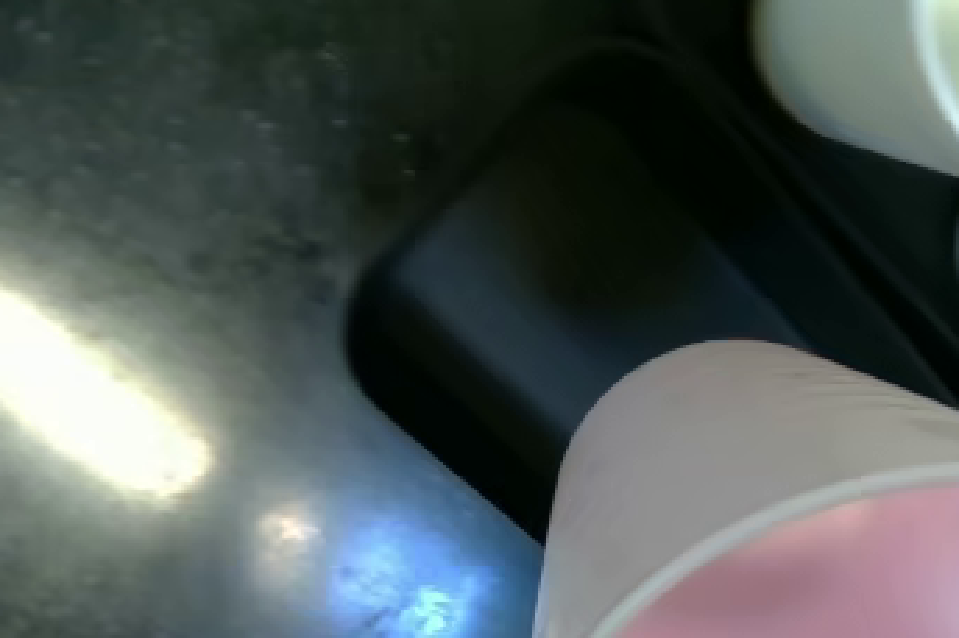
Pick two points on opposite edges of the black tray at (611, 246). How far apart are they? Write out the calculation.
True span ≈ 10.7 cm
Edge pixels: (457, 469), (792, 206)
Apparent span = √((792 - 457)² + (469 - 206)²) = 426 px
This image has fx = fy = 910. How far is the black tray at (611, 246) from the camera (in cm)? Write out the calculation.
Distance = focal length · true span / apparent span = 910 · 10.7 / 426 = 22.9 cm
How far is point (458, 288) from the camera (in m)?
0.220
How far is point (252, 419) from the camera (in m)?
0.221
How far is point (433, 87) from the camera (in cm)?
20.9
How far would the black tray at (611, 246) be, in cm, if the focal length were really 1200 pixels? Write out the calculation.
Distance = focal length · true span / apparent span = 1200 · 10.7 / 426 = 30.1 cm
